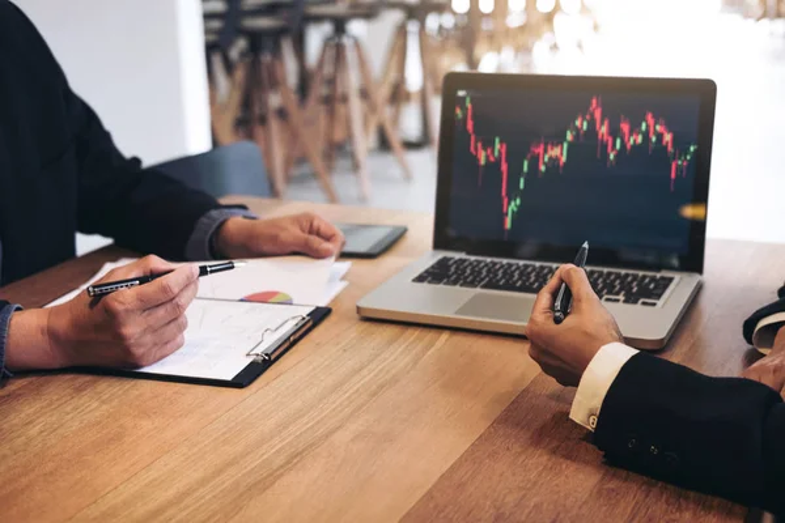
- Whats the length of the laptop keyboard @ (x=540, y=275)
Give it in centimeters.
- ~25.3 centimeters
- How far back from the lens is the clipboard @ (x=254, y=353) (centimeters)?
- ~127.0 centimeters
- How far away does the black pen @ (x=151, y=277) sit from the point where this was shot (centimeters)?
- ~128.2 centimeters
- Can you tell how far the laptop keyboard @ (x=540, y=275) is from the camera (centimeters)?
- ~144.2 centimeters
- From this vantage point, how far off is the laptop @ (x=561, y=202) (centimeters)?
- ~148.7 centimeters
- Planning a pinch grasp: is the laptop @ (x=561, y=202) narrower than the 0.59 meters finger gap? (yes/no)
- Yes
